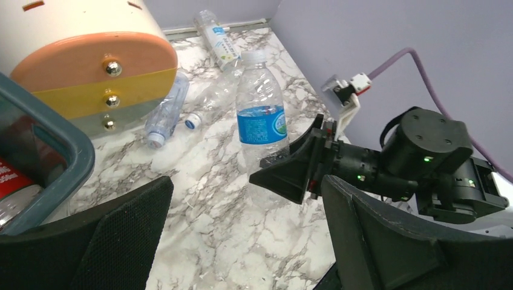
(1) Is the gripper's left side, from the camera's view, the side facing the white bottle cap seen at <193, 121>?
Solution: yes
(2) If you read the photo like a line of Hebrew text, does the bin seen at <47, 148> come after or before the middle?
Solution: after
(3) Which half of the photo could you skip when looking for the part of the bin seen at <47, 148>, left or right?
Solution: right
